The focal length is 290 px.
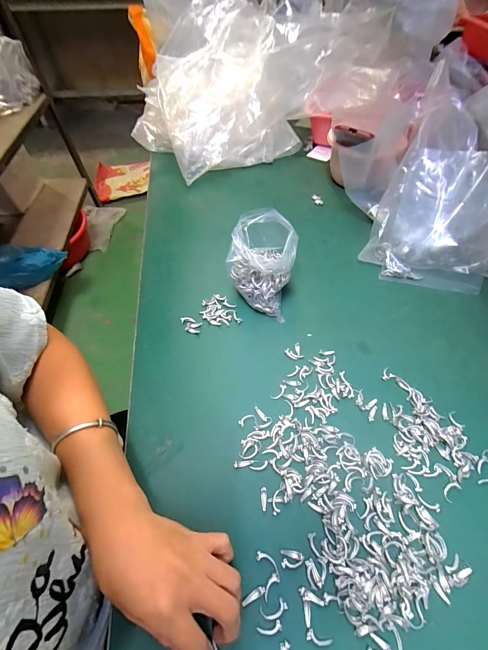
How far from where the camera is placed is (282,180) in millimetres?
633

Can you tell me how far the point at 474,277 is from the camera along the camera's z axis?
1.494 feet

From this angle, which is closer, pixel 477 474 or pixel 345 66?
pixel 477 474

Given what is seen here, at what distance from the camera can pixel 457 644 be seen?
235mm

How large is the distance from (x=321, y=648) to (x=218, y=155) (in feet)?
2.347

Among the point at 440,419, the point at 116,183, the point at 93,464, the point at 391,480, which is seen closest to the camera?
the point at 93,464

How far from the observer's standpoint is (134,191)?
5.776ft

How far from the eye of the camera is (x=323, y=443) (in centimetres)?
32.2

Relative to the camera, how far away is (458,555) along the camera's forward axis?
268mm

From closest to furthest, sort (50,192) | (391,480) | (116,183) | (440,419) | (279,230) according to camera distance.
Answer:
(391,480) < (440,419) < (279,230) < (50,192) < (116,183)

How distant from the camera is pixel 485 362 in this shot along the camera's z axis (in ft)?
1.285

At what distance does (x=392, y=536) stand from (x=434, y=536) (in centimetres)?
4.0

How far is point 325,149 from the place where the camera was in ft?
2.323

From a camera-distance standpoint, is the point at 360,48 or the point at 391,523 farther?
the point at 360,48

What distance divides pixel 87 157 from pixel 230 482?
8.497 ft

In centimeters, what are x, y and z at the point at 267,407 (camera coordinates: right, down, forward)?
(2.8, 9.9, 34.6)

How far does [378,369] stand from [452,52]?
81.0 centimetres

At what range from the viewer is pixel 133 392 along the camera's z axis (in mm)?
360

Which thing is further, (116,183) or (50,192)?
(116,183)

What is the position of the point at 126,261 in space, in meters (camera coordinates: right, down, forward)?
(-0.596, -0.323, 1.475)

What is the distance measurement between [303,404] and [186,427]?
5.51 inches

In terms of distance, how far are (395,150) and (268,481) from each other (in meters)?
0.581

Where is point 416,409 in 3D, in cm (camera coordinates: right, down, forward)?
(20.5, 10.1, 34.5)
